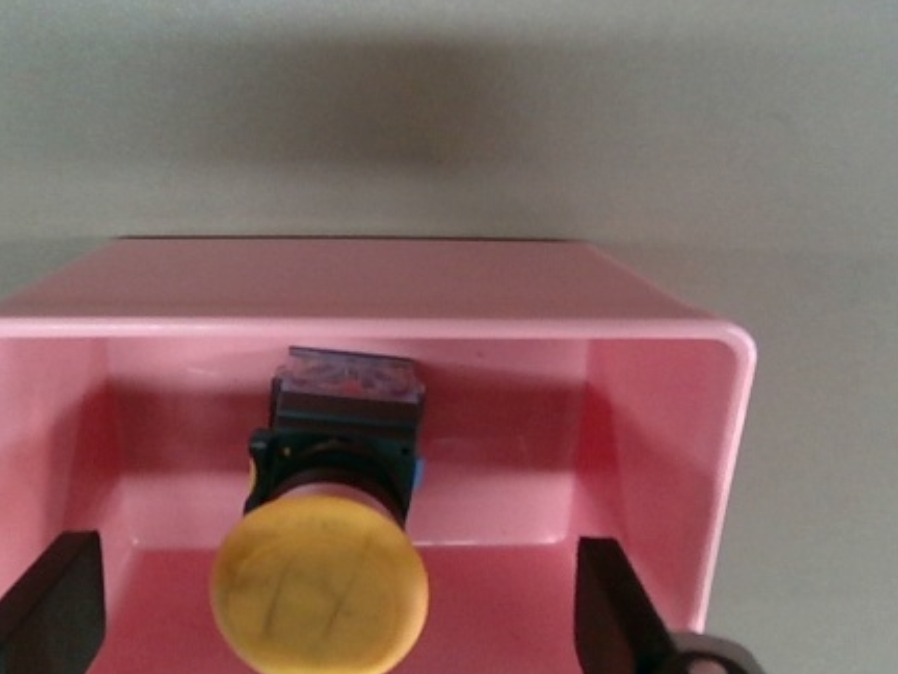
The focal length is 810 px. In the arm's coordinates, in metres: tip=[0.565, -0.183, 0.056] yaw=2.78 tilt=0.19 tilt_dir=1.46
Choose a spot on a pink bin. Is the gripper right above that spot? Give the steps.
Pink bin: at (21, 385)
Where the gripper would land: (347, 556)
Gap right in the picture ≈ -0.065 m
Gap up in the picture ≈ 0.034 m
Picture right, in the arm's axes = (cos(yaw), sin(yaw)) = (cos(2.78), sin(2.78)) = (-0.935, 0.354)
Picture up, in the arm's axes = (-sin(yaw), cos(yaw)) = (-0.354, -0.935)
Move = gap right * picture right + gap up * picture up = -0.065 * (-0.935, 0.354) + 0.034 * (-0.354, -0.935) = (0.049, -0.055) m
New position = tip + move = (0.565, -0.183) + (0.049, -0.055) = (0.614, -0.238) m
Distance to move = sqrt(0.049^2 + (-0.055)^2) = 0.074 m
Lined up (within 0.02 m)? 0.074 >= 0.02, so no
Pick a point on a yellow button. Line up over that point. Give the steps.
Yellow button: at (321, 589)
Where the gripper would land: (347, 556)
Gap right in the picture ≈ -0.005 m
Gap up in the picture ≈ 0.010 m (measured parallel to the ground, though from here the point appears below the landing spot)
Picture right, in the arm's axes = (cos(yaw), sin(yaw)) = (cos(2.78), sin(2.78)) = (-0.935, 0.354)
Picture up, in the arm's axes = (-sin(yaw), cos(yaw)) = (-0.354, -0.935)
Move = gap right * picture right + gap up * picture up = -0.005 * (-0.935, 0.354) + 0.010 * (-0.354, -0.935) = (0.001, -0.011) m
New position = tip + move = (0.565, -0.183) + (0.001, -0.011) = (0.566, -0.194) m
Distance to move = sqrt(0.001^2 + (-0.011)^2) = 0.011 m
Lined up already (within 0.02 m)? 0.011 < 0.02, so yes
